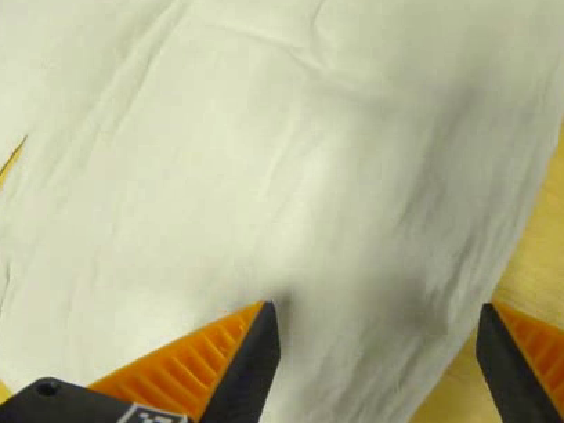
> From the camera's point of view, which is nearer: the spot at column 321, row 64 or the spot at column 111, row 394?
A. the spot at column 111, row 394
B. the spot at column 321, row 64
A
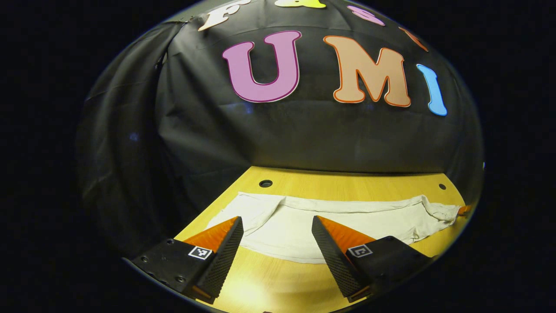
> From the camera's point of view, which is nearer: the spot at column 173, row 166 or the wooden table seen at column 348, row 182?
A. the spot at column 173, row 166
B. the wooden table seen at column 348, row 182
B
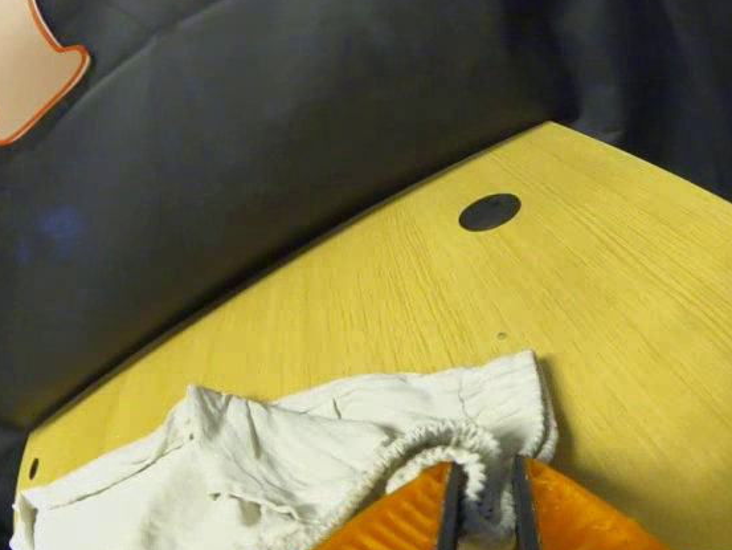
> From the camera's point of view, which is nearer: the spot at column 504, row 375 or the spot at column 643, row 471?
A. the spot at column 643, row 471
B. the spot at column 504, row 375
A
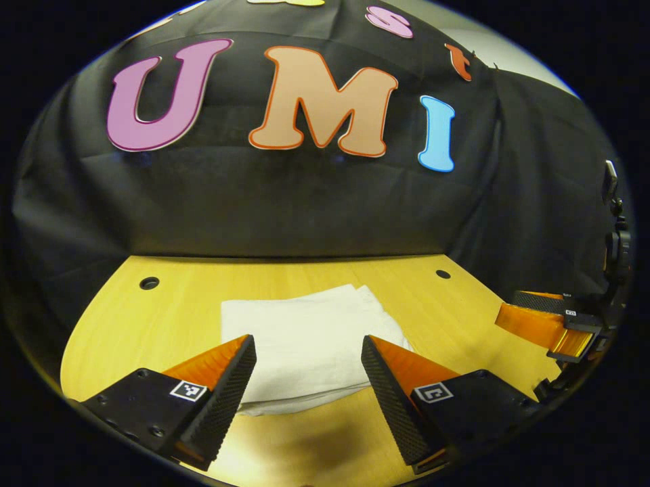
> From the camera's point of view, which is nearer: the wooden table seen at column 152, row 325 or the spot at column 479, row 141?
A. the spot at column 479, row 141
B. the wooden table seen at column 152, row 325
B
